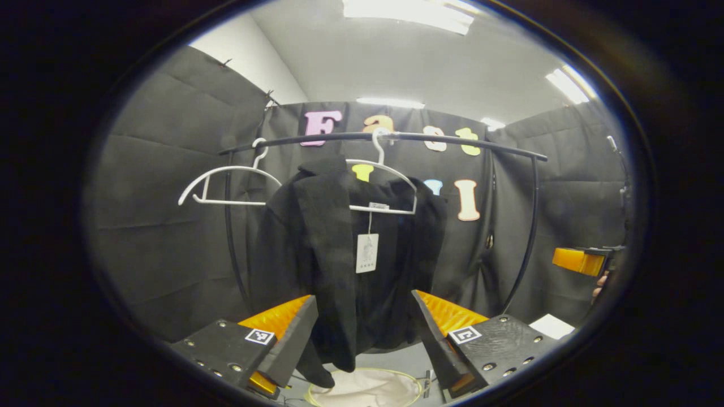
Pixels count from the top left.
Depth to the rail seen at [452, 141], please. About 337 mm
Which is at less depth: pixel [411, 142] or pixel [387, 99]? Pixel [411, 142]
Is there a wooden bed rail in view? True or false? False
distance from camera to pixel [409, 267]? About 435 mm
